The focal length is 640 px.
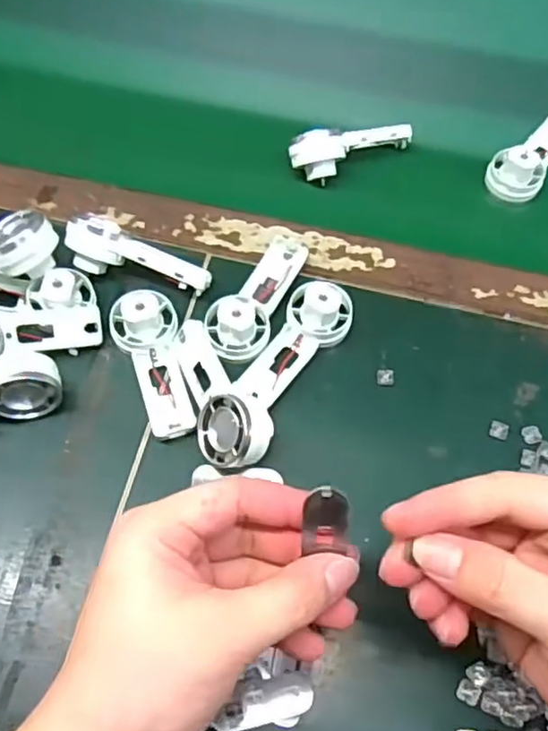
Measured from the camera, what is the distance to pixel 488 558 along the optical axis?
235 mm

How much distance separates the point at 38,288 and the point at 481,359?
27.3 centimetres

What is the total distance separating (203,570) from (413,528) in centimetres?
9.7

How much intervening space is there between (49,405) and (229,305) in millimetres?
119

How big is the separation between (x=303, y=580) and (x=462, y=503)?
68 millimetres

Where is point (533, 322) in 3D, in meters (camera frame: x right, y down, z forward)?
(0.168, -0.027, 0.417)

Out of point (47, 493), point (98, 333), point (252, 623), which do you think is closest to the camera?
point (252, 623)

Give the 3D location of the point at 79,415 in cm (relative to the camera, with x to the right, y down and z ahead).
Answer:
(-11.4, 2.9, 37.7)

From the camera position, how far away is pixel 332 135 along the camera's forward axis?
0.46 metres

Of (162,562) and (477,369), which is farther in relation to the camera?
(477,369)

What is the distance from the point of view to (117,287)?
41.6 cm

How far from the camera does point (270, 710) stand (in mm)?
306

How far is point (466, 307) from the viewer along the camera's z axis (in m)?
0.42

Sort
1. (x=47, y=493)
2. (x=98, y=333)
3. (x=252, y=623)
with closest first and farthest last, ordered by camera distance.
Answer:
(x=252, y=623), (x=47, y=493), (x=98, y=333)

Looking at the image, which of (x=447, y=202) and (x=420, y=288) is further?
(x=447, y=202)

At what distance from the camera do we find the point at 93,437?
37.0 centimetres

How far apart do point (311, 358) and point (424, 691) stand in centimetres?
18.9

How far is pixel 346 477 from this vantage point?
364mm

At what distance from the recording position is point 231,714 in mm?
306

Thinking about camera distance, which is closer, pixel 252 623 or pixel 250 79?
pixel 252 623

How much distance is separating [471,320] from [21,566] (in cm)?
30.4

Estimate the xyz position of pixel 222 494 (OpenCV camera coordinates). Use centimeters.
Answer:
(-2.1, 5.2, 26.0)

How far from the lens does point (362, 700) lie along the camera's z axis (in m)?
0.31
